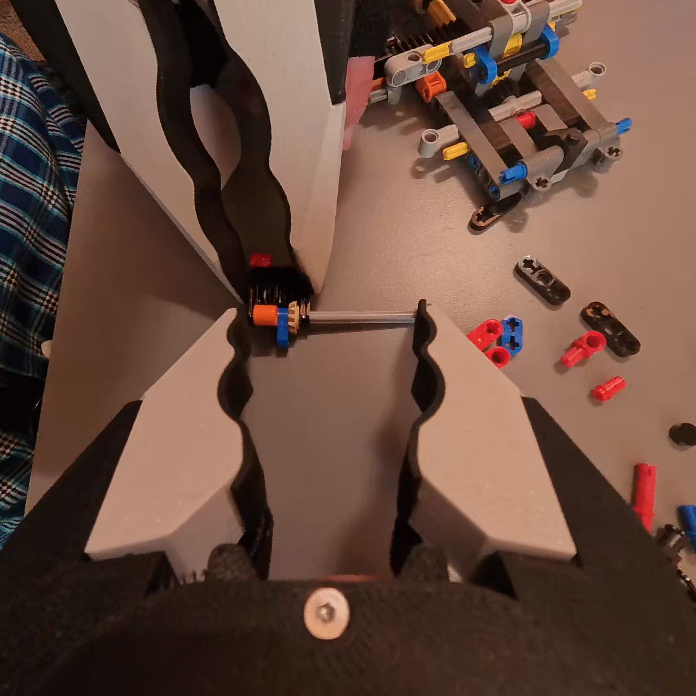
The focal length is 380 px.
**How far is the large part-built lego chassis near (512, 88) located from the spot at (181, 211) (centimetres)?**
14.4 cm

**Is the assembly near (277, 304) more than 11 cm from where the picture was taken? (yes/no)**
yes

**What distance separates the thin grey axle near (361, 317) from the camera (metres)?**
0.151 m

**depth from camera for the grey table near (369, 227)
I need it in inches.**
6.5 in

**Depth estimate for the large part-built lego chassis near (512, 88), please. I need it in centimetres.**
16.4 cm

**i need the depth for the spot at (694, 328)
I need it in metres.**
0.149 m

